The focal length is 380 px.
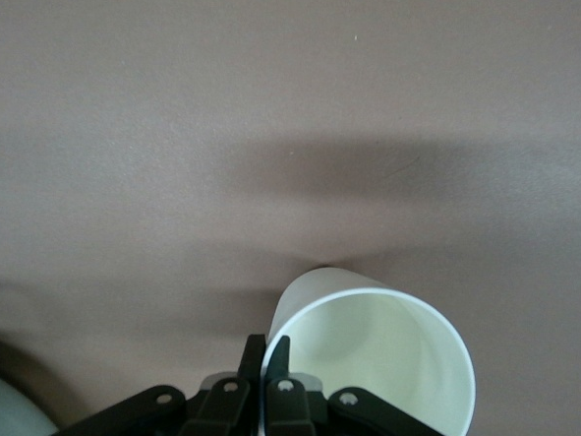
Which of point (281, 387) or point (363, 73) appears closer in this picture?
point (281, 387)

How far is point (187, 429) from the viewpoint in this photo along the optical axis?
9.0 centimetres

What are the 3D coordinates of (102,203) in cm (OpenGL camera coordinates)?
(-10.5, 0.8, -21.2)

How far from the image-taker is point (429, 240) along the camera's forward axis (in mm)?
212

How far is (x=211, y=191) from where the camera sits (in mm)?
210

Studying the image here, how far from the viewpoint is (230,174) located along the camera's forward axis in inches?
8.22

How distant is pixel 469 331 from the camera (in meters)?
0.219

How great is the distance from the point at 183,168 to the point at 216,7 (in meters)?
0.085

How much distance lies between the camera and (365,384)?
193mm

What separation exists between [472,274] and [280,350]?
13.0cm

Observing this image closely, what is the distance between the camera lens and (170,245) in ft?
0.704

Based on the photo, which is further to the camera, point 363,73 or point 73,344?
point 73,344

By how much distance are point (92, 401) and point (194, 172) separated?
153 millimetres

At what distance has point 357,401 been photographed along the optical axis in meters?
0.107

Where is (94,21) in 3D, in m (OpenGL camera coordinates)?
(-0.102, 0.102, -0.199)

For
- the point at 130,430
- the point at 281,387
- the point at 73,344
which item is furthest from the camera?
the point at 73,344

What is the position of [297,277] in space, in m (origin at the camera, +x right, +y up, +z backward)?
(0.004, -0.033, -0.216)

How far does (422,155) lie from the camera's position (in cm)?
20.6

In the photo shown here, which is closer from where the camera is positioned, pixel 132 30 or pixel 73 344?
pixel 132 30

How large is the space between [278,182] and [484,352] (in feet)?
0.512

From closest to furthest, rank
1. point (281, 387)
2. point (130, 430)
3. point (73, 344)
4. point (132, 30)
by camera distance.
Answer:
point (130, 430) < point (281, 387) < point (132, 30) < point (73, 344)

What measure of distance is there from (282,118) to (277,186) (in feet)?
0.119

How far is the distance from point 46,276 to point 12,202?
0.045 metres
